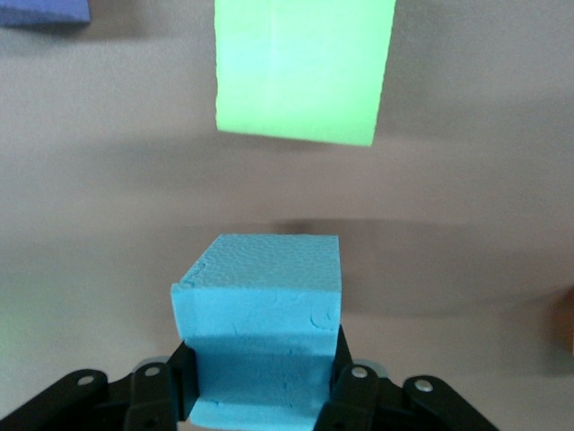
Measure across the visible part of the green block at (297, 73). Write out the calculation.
Real span ≈ 5.7 cm
Edges: (217, 73), (383, 73)
Span in pixels = 383 - 217 = 166 px
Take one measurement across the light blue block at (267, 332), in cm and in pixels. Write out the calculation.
Real span ≈ 5.5 cm
Edges: (179, 332), (337, 332)
Span in pixels = 337 - 179 = 158 px
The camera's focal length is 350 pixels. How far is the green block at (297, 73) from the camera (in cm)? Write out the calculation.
Distance = focal length * real span / span in pixels = 350 * 5.7 / 166 = 12.0 cm
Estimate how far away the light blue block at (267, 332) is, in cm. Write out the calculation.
Distance = focal length * real span / span in pixels = 350 * 5.5 / 158 = 12.2 cm
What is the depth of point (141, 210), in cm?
21.8
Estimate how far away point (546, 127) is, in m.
0.170
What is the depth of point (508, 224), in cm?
19.3
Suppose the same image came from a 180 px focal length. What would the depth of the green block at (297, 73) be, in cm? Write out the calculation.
Distance = focal length * real span / span in pixels = 180 * 5.7 / 166 = 6.2 cm
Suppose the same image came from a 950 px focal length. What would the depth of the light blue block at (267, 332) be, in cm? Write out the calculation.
Distance = focal length * real span / span in pixels = 950 * 5.5 / 158 = 33.1 cm
